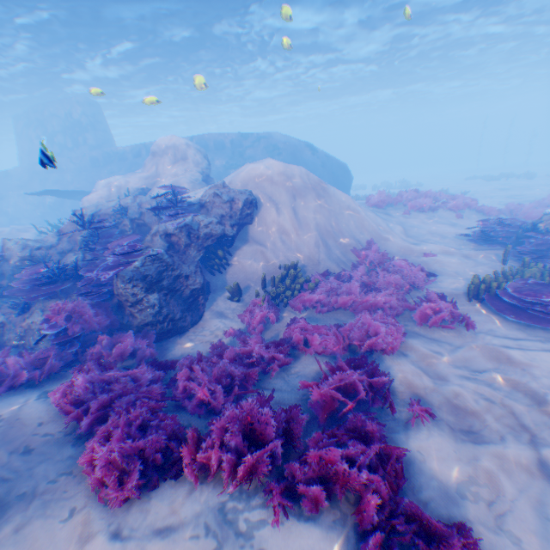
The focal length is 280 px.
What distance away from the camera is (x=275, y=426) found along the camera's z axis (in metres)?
3.21

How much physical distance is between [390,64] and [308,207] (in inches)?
1159

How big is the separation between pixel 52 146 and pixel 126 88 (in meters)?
9.28

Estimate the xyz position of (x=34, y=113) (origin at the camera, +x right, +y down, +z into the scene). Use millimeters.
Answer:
(-21413, -14441, 24516)

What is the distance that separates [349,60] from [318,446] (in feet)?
108

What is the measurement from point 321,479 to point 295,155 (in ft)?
67.0

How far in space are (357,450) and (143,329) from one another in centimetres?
527

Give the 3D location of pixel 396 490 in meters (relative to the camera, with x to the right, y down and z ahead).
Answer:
(1.32, 2.33, 2.98)

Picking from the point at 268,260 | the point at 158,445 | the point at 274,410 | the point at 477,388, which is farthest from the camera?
the point at 268,260

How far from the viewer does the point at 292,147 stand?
2038cm

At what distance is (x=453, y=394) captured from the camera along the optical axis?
15.0 ft

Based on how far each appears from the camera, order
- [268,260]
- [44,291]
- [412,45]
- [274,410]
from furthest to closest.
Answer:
[412,45]
[268,260]
[44,291]
[274,410]

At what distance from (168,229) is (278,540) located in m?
6.90

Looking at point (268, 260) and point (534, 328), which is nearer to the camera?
point (534, 328)

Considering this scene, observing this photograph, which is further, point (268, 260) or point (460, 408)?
point (268, 260)

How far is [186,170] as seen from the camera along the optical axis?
1409 centimetres

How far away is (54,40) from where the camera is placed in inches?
692

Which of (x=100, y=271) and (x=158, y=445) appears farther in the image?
(x=100, y=271)

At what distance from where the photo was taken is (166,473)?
3270 millimetres

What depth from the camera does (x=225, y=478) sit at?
108 inches

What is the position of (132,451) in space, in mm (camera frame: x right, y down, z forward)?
(-1584, 1967, 3062)

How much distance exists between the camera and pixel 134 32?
1756 centimetres

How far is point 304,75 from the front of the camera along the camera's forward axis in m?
29.3
